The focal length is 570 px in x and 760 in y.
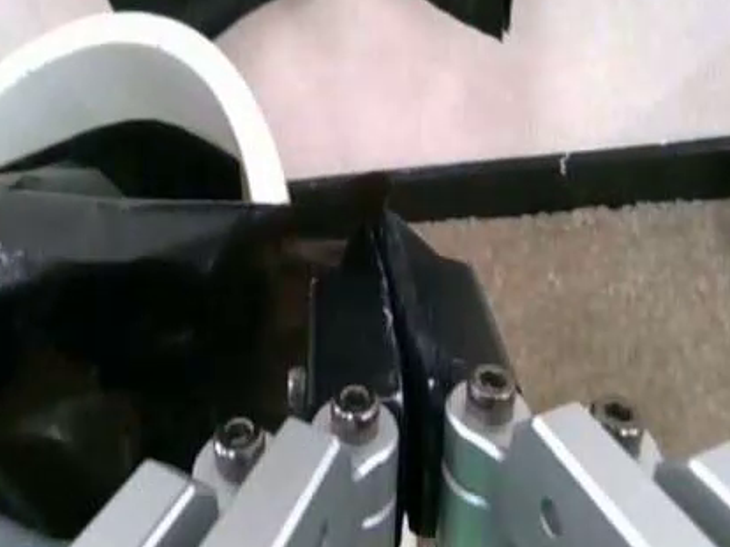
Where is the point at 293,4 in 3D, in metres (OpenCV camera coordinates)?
(-0.058, -0.163, 0.451)

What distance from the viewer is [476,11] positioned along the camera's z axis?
1.178ft

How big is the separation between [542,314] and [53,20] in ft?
1.537

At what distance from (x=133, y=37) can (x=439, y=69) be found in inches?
11.80

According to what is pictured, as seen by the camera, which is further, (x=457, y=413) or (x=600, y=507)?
(x=457, y=413)

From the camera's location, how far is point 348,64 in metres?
0.483

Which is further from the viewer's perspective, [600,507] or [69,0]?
[69,0]

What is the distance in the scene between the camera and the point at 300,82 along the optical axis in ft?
1.635

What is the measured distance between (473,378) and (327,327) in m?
0.028

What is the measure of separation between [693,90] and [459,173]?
0.192 meters

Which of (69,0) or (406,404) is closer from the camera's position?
(406,404)

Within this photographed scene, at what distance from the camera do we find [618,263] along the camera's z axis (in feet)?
1.692

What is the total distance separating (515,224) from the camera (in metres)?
0.556

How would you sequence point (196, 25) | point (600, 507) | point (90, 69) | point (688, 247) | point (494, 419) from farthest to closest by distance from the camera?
point (688, 247) → point (196, 25) → point (90, 69) → point (494, 419) → point (600, 507)

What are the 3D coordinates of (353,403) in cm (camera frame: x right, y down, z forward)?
(-0.2, 1.5, 9.0)

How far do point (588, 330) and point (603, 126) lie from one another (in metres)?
0.131

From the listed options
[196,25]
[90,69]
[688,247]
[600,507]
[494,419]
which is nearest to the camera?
[600,507]

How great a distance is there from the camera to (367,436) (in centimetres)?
8.7

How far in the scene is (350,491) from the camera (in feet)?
0.274

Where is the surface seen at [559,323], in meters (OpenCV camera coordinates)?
(0.165, 0.032, 0.504)

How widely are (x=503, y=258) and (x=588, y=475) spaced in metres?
0.482

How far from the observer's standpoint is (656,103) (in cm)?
47.9

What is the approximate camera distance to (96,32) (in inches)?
9.50
